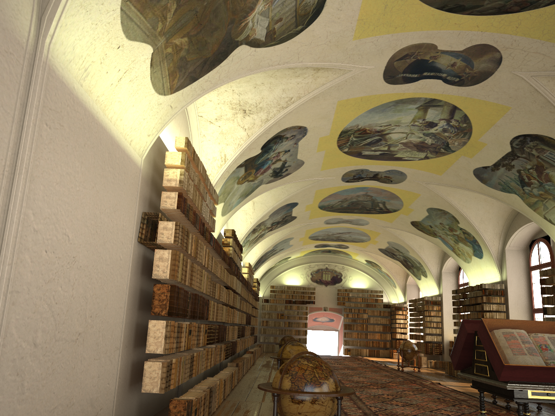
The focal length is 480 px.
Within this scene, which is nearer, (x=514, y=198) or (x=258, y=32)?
(x=258, y=32)

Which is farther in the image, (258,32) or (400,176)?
(400,176)

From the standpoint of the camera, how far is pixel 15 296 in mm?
4090

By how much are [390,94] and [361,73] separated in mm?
1503

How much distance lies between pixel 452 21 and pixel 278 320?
2972 cm

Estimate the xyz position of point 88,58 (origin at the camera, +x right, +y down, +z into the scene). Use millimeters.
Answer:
(-2028, -1701, 5144)

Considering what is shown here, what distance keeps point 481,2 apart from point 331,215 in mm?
16483

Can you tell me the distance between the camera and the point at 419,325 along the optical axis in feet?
91.1

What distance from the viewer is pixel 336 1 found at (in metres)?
7.96

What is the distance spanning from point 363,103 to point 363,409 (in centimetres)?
734

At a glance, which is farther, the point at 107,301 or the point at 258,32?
the point at 258,32

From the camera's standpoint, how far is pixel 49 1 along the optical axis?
443cm

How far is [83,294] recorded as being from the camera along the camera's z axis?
5.47 m

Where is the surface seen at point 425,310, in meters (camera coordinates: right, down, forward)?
(8.33, 5.20, 26.99)

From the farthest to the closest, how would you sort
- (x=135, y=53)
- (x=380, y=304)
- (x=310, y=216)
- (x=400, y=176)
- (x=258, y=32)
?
(x=380, y=304) → (x=310, y=216) → (x=400, y=176) → (x=258, y=32) → (x=135, y=53)

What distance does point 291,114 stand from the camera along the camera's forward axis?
37.8 feet

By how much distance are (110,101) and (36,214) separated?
2.10 metres

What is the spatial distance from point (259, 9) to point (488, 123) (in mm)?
7977

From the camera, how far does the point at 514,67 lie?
33.5 ft

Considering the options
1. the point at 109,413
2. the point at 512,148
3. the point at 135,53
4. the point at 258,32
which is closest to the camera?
the point at 135,53

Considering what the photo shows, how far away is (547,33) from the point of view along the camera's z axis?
9.02m

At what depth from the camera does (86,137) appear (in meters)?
5.38

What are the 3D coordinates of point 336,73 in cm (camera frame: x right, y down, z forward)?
(129, -313, 1047)
